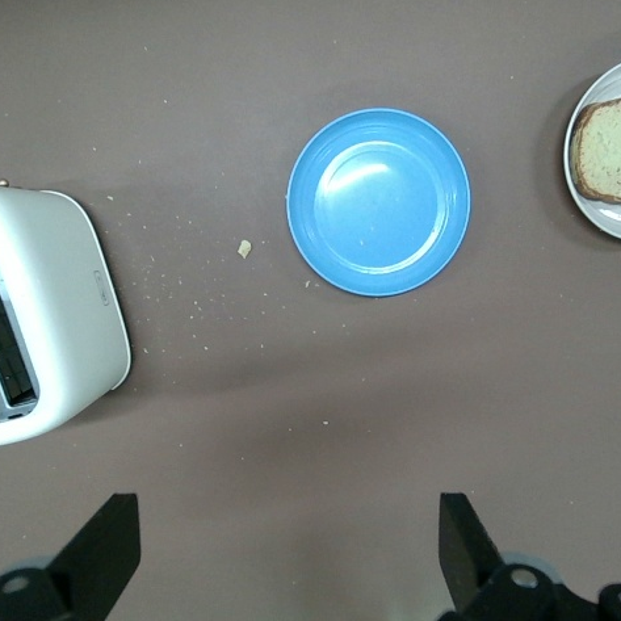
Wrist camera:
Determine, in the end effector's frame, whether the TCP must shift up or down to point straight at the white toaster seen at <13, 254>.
You'd move up.
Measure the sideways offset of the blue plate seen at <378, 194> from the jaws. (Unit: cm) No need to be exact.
7 centimetres to the right, more or less.
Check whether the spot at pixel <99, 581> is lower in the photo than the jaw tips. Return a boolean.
True.
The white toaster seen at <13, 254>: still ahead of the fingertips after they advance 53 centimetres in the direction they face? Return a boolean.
False
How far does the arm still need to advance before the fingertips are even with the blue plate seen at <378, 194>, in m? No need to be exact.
Something like 0.41 metres.
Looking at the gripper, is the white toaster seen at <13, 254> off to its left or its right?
It's left for the white toaster seen at <13, 254>.
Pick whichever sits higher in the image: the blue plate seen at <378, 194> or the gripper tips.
In the image, the blue plate seen at <378, 194> appears higher than the gripper tips.
